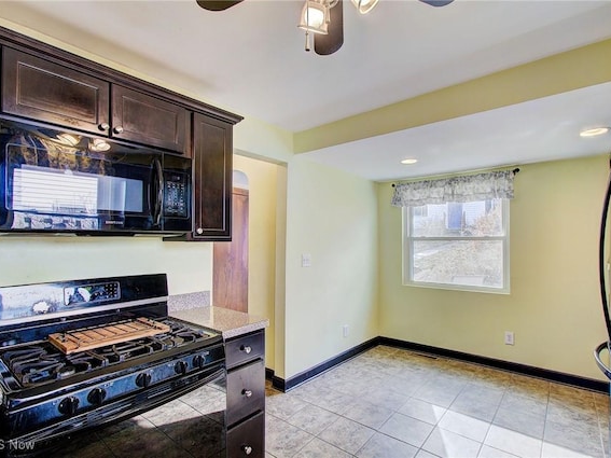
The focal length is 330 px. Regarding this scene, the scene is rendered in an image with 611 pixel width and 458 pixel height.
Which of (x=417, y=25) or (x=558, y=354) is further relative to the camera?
(x=558, y=354)

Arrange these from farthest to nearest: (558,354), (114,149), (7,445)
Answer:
(558,354), (114,149), (7,445)

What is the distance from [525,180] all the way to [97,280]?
12.0 ft

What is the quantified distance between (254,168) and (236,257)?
998 millimetres

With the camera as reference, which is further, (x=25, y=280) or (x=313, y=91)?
(x=313, y=91)

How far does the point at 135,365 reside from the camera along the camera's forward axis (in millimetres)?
1358

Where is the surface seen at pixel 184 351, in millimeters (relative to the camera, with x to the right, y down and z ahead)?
(-540, 553, 1519)

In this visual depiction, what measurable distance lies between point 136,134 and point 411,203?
3.03m

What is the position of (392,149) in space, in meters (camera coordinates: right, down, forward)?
(0.73, -0.67, 2.75)

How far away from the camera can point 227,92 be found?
2.24 meters

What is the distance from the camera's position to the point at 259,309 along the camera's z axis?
346cm

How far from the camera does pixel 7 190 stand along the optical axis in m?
1.35

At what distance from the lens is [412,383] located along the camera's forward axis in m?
3.07

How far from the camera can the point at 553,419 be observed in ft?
7.89

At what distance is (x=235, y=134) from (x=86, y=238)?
4.05 ft

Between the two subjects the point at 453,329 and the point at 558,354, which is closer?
the point at 558,354

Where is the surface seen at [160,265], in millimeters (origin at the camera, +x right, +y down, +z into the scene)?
(-901, 228, 2107)

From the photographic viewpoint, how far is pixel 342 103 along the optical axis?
238 centimetres

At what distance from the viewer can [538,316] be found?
123 inches

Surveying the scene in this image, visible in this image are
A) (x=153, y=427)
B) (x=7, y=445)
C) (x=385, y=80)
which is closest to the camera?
(x=7, y=445)

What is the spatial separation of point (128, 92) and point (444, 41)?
63.2 inches

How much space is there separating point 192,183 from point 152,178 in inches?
9.6

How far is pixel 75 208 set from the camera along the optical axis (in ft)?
4.99
